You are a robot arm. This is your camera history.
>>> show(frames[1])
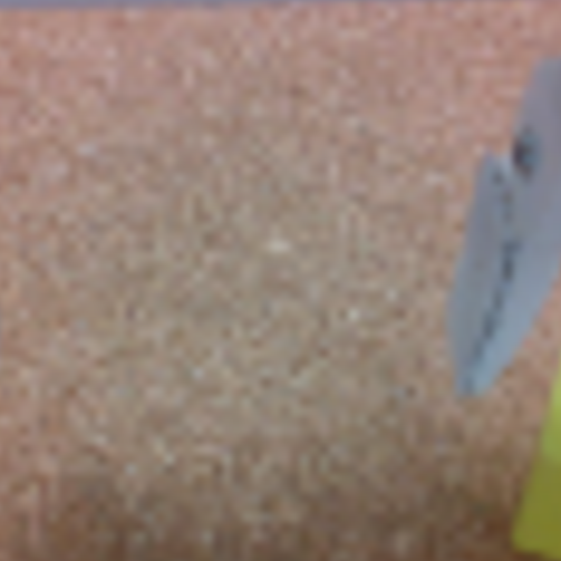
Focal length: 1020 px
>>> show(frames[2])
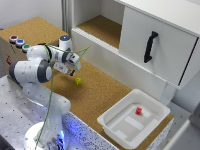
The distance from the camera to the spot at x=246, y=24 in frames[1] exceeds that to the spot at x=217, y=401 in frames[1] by 4.2 inches.
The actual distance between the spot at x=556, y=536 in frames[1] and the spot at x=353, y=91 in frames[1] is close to 6.5 inches.
